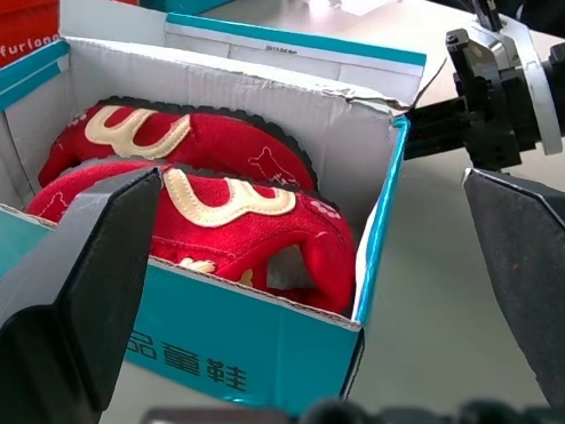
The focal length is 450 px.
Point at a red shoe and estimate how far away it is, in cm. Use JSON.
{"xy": [214, 140], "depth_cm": 22.2}
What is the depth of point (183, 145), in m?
0.223
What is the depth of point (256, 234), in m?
0.180
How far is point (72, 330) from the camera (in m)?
0.061
